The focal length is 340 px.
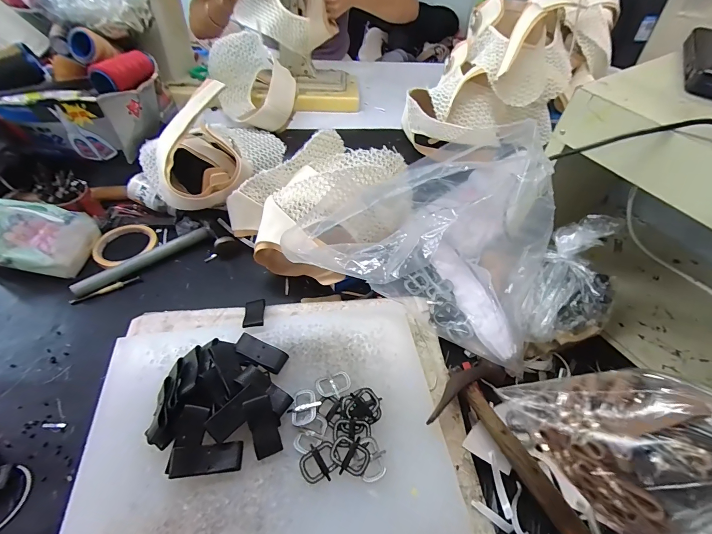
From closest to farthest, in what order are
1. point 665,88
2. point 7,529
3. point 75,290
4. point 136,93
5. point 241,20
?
point 7,529
point 665,88
point 75,290
point 136,93
point 241,20

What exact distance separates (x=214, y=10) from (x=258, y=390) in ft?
3.043

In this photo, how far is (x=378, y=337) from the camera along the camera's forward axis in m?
0.428

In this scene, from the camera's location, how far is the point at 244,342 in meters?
0.400

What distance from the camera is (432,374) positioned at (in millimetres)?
420

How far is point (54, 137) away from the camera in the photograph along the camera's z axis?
561mm

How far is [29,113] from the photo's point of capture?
0.534 m

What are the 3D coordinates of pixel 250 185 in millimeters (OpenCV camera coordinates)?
(-160, -123, 520)

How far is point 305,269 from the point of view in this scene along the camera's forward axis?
0.533 metres

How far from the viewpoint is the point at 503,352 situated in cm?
41.8

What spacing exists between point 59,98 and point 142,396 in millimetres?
453

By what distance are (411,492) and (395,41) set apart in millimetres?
2051

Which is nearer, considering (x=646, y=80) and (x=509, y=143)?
(x=646, y=80)

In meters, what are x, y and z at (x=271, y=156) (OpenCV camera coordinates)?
(-0.155, -0.201, 0.630)

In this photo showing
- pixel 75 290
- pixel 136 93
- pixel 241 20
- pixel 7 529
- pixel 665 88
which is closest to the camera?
pixel 7 529

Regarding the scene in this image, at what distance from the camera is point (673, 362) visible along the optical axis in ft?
1.508

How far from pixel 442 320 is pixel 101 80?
0.633 metres

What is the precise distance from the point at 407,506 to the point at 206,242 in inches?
18.60

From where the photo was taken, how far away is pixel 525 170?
0.513 m

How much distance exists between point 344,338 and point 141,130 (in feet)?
1.682

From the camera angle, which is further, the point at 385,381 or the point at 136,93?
the point at 136,93

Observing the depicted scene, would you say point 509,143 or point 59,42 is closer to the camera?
point 509,143

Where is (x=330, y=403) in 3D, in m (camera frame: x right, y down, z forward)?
(-0.027, 0.150, 0.368)
